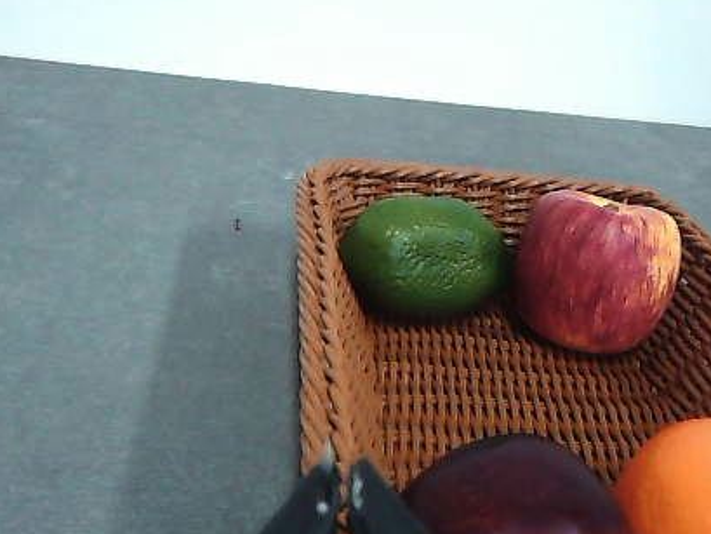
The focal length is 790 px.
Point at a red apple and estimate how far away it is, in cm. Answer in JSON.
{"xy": [598, 261], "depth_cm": 33.4}
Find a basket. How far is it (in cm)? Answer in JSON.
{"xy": [393, 393], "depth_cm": 32.6}
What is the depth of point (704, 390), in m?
0.330
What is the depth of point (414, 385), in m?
0.334
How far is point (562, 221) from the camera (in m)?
0.344
